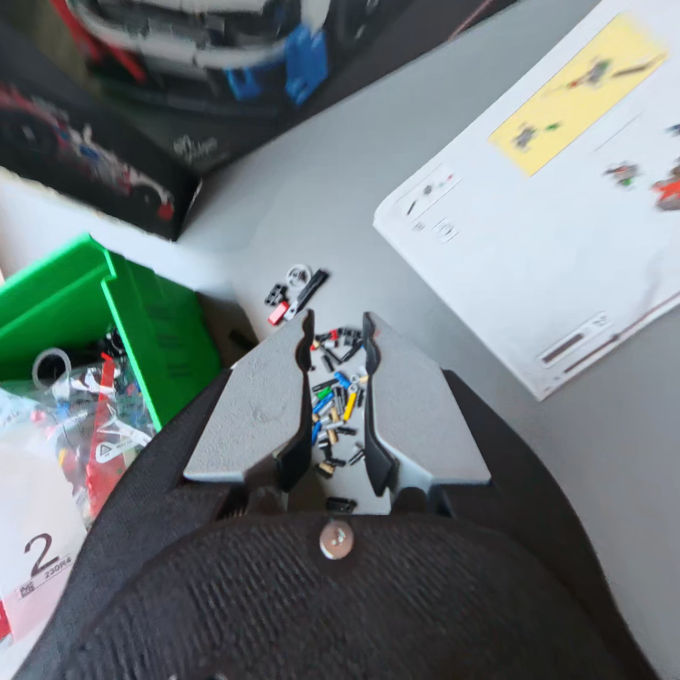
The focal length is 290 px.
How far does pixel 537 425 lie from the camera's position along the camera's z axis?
21.2 centimetres

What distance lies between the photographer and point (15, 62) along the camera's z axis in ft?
0.499

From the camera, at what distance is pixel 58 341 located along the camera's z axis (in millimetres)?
266

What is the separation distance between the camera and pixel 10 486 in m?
0.181

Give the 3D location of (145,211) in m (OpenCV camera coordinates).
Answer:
(-0.169, -0.111, 0.248)

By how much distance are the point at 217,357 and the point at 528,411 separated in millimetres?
262

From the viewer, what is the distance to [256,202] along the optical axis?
26.9 centimetres

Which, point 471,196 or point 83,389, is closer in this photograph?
point 471,196

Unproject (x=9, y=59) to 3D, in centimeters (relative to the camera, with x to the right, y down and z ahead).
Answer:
(-17.4, -14.7, 15.0)

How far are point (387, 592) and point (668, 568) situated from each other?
0.936 feet

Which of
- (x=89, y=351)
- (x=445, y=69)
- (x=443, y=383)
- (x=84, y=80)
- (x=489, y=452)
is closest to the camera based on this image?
(x=489, y=452)

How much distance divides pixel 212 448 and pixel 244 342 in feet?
0.663

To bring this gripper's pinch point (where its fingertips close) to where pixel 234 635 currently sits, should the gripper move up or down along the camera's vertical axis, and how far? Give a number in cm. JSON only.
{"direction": "down", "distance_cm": 5.6}

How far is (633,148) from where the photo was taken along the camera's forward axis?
0.654 feet

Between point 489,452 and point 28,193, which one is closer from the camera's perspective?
point 489,452

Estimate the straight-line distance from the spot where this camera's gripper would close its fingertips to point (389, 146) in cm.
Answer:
18.1

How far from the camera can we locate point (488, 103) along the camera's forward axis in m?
0.227

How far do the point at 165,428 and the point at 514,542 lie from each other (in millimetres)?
82

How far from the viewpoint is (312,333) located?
13.1 cm

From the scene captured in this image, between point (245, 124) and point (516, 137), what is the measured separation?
0.719 feet

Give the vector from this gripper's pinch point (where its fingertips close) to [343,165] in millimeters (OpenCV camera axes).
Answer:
(3, -139, 100)

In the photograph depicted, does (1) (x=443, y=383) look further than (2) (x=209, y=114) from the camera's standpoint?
No

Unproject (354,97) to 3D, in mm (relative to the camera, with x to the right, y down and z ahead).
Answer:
(13, -214, 252)

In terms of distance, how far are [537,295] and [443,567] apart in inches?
8.78

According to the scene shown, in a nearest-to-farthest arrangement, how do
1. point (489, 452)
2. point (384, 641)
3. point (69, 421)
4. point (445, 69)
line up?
1. point (384, 641)
2. point (489, 452)
3. point (69, 421)
4. point (445, 69)

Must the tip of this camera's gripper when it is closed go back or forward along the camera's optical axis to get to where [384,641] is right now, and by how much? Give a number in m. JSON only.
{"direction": "back", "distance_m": 0.113}

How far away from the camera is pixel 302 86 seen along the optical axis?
230 mm
